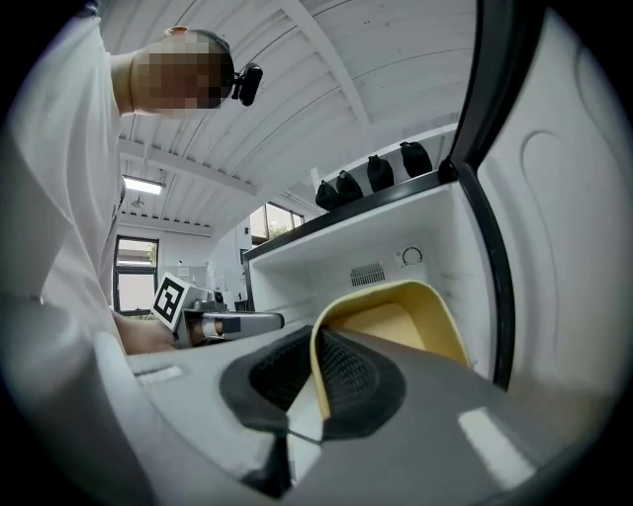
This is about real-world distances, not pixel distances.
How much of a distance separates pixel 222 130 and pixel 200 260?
269.8 centimetres

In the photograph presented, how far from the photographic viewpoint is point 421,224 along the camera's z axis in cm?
25.4

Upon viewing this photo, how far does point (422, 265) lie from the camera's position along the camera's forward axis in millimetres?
314

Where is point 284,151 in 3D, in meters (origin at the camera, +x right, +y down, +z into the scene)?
(-0.444, -1.347, 1.766)

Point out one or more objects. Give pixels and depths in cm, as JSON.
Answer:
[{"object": "container", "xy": [396, 317], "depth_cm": 12.9}]

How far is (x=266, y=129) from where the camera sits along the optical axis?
4.585ft

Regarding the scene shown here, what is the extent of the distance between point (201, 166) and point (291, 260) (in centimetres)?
230.3

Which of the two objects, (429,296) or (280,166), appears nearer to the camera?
(429,296)

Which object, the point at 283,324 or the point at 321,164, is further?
the point at 321,164

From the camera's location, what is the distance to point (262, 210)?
492.2 cm

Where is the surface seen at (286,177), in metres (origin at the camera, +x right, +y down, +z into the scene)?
(-0.479, -1.148, 2.142)

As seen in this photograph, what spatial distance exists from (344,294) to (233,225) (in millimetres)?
3305

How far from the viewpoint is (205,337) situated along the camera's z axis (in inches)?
6.17

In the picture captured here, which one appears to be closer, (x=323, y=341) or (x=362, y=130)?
(x=323, y=341)

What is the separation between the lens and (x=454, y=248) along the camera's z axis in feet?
0.573

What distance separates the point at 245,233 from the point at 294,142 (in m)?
2.989

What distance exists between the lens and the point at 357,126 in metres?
1.496

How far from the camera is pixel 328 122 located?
146.2 cm
